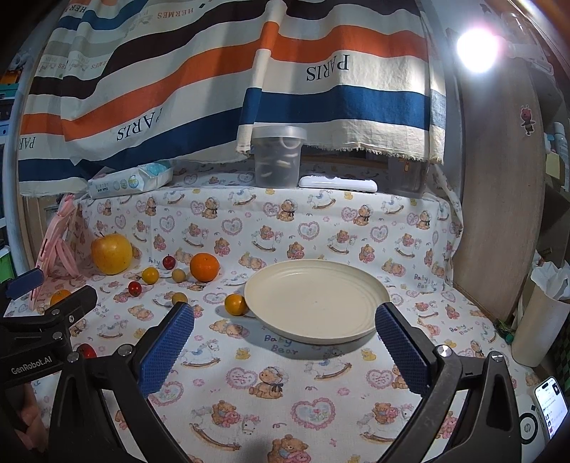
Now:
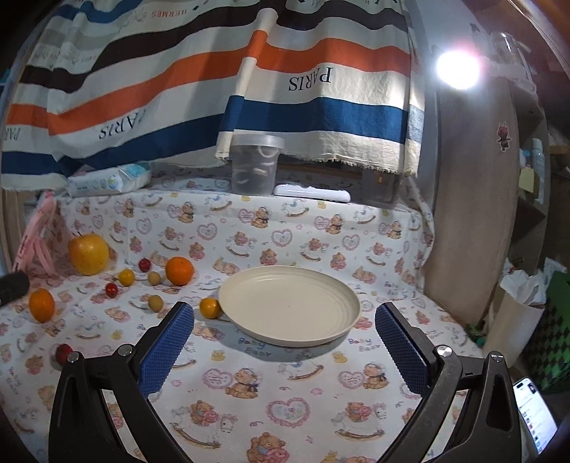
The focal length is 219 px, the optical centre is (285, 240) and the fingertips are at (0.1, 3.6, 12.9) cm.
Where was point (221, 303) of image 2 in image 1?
[246, 299]
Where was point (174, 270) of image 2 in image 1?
[198, 267]
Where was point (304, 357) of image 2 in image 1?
[331, 355]
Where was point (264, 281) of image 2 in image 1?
[290, 276]
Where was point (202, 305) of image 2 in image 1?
[227, 301]
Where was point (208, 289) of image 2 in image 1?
[234, 285]
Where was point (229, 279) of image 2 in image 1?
[255, 274]
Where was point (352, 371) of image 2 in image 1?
[380, 370]
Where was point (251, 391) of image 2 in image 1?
[276, 391]
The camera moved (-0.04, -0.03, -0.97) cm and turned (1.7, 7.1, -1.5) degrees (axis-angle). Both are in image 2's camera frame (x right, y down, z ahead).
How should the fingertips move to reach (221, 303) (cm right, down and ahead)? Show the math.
In image 1: (246, 299)
Lens distortion: small
Without the rotation = (246, 299) rotated by (-1.7, -7.1, 1.5) degrees = (215, 307)
Shift in x = 215 − 221 = -6 px, too small to triangulate
Depth by eye ≈ 25.0 cm
Right of the camera ≈ -7.8 cm
Down from the camera ≈ 7.7 cm
From the fingertips = (right, down, depth) − fingertips = (-7.8, 7.7, 25.0) − (0.1, 3.6, 12.9) = (-7.9, 4.1, 12.1) cm
Would closing now pinch that exact spot? no
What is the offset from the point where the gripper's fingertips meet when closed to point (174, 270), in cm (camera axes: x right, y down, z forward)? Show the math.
In image 1: (198, 267)
Lens distortion: too large to triangulate
Depth by eye ≈ 31.5 cm
Right of the camera ≈ -17.8 cm
Down from the camera ≈ 4.8 cm
From the fingertips = (right, down, depth) − fingertips = (-17.8, 4.8, 31.5) − (0.1, 3.6, 12.9) = (-17.9, 1.2, 18.6) cm
Would closing now pinch that exact spot? no
